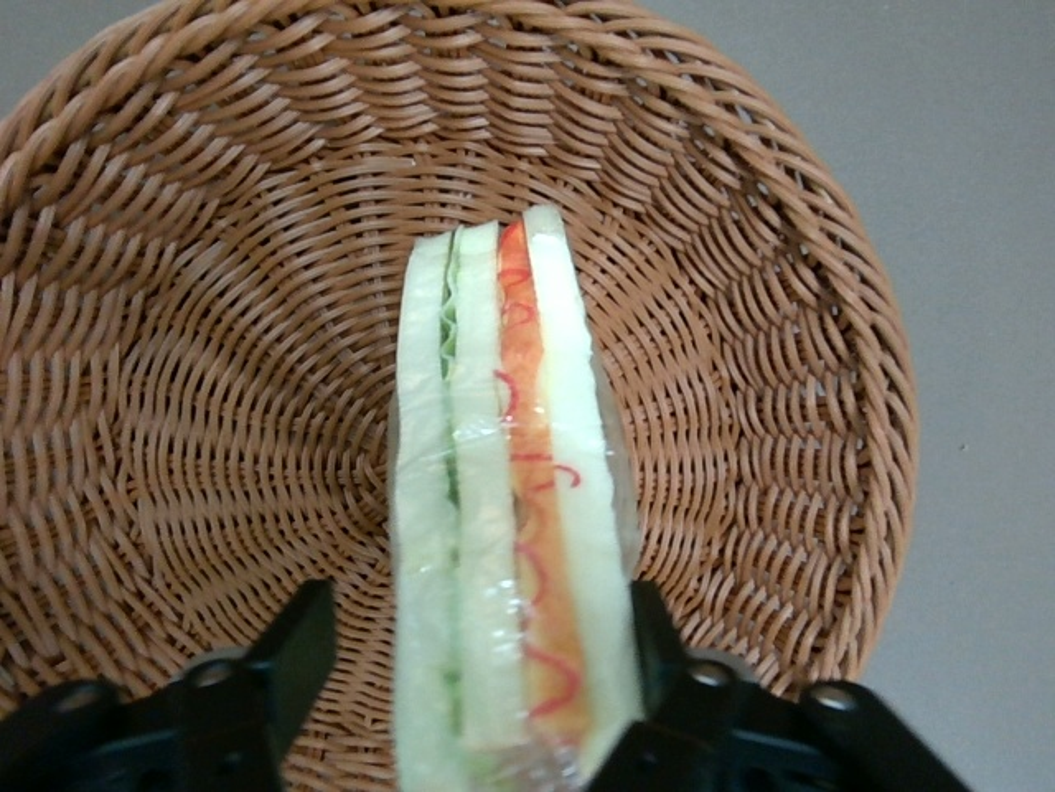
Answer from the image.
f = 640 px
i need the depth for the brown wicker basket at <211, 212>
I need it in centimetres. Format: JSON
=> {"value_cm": 20.4}
